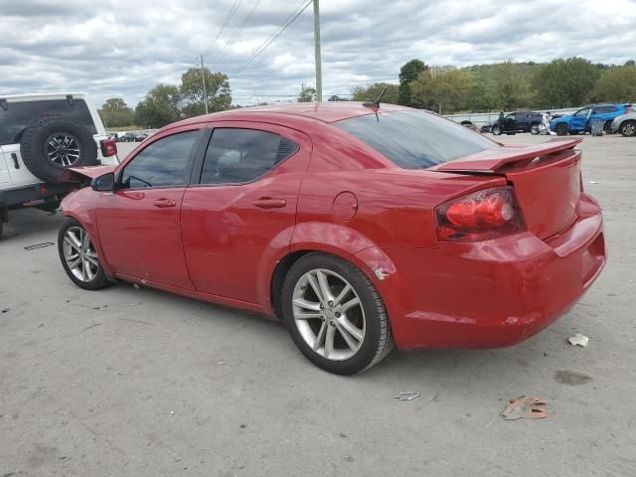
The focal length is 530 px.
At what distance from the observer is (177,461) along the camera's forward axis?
246 cm

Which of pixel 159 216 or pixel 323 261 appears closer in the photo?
pixel 323 261

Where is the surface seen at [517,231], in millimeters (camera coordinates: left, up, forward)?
(-977, 37, 2613)

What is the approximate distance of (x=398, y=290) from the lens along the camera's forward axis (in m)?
2.76

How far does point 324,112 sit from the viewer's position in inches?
139

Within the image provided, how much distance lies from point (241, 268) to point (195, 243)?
1.54 feet

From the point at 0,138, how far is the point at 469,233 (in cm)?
727

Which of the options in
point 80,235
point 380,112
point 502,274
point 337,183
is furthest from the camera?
point 80,235

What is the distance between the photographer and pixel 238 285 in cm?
359

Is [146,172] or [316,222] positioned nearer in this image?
[316,222]

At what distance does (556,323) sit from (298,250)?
6.34 ft

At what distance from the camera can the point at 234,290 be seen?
365 cm

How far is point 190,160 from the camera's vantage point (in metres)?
3.91

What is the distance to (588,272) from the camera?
9.99 ft

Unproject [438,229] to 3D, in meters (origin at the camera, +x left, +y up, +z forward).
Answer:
(-0.59, 0.05, 2.60)

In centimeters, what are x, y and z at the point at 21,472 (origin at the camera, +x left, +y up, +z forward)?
(136, -107, 244)

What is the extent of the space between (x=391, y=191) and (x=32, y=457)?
218cm

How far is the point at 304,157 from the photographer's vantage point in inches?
127

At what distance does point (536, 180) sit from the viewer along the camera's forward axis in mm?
2715

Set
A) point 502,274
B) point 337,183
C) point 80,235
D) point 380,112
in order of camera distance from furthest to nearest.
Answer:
point 80,235 > point 380,112 > point 337,183 > point 502,274

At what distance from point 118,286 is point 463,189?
381 cm

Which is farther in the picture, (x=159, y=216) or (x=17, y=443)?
(x=159, y=216)

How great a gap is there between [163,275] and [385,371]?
1959 millimetres
